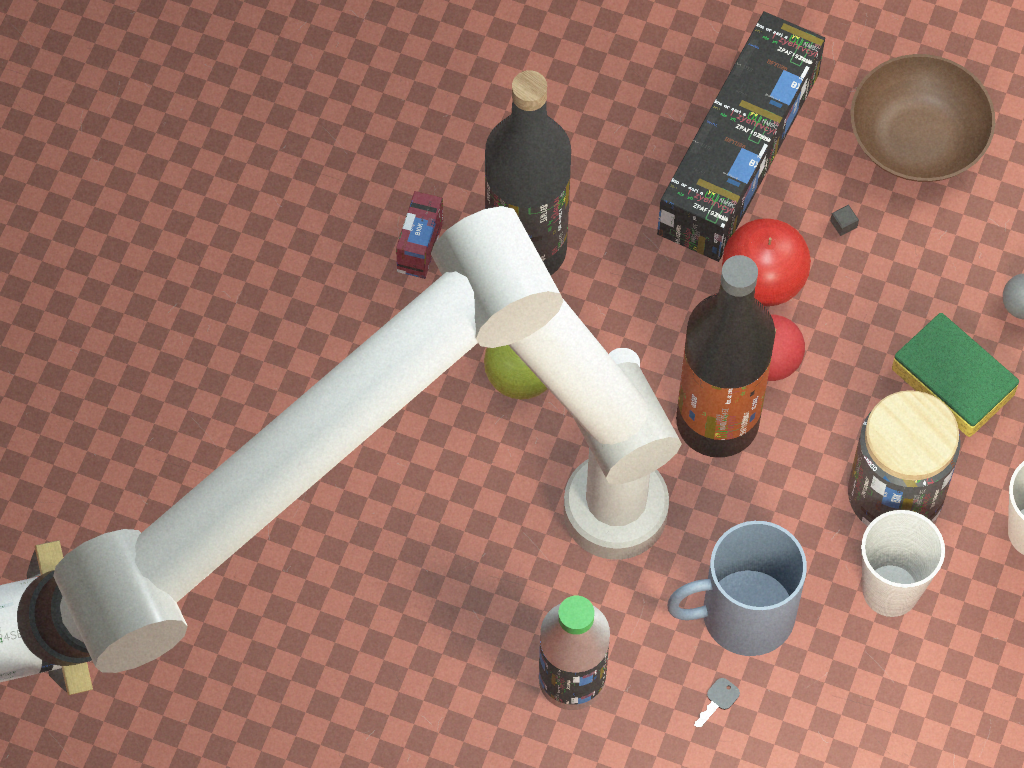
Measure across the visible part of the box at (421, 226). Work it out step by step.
True span ~ 7.7 cm
Opposite edges: (407, 274), (432, 195)
Apparent span = sqrt((432 - 407)**2 + (274 - 195)**2) = 83 px
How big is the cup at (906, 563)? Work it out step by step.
True span ~ 7.3 cm
Opposite edges: (862, 563), (942, 563)
Apparent span = 942 - 862 = 80 px
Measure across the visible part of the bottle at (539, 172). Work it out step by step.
True span ~ 7.5 cm
Opposite edges: (485, 172), (570, 172)
Apparent span = 570 - 485 = 85 px
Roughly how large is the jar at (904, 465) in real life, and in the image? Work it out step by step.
True span ~ 10.9 cm
Opposite edges: (893, 510), (922, 392)
Apparent span = sqrt((922 - 893)**2 + (510 - 392)**2) = 122 px
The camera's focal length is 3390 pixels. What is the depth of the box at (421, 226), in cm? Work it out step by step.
Depth = focal length * true span / apparent span = 3390 * 7.7 / 83 = 314.5 cm
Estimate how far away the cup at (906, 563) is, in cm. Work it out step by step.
Depth = focal length * true span / apparent span = 3390 * 7.3 / 80 = 309.3 cm
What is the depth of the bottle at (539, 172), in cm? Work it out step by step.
Depth = focal length * true span / apparent span = 3390 * 7.5 / 85 = 299.1 cm
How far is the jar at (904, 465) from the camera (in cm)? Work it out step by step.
Depth = focal length * true span / apparent span = 3390 * 10.9 / 122 = 302.9 cm
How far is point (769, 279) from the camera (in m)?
3.075
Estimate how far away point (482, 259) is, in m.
2.466
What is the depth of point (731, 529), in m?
2.919
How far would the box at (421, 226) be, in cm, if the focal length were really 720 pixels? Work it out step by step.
Depth = focal length * true span / apparent span = 720 * 7.7 / 83 = 66.8 cm
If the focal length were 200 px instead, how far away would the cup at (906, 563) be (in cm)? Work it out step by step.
Depth = focal length * true span / apparent span = 200 * 7.3 / 80 = 18.2 cm
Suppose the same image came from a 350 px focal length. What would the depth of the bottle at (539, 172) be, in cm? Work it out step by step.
Depth = focal length * true span / apparent span = 350 * 7.5 / 85 = 30.9 cm
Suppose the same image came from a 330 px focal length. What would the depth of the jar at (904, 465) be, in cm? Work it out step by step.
Depth = focal length * true span / apparent span = 330 * 10.9 / 122 = 29.5 cm
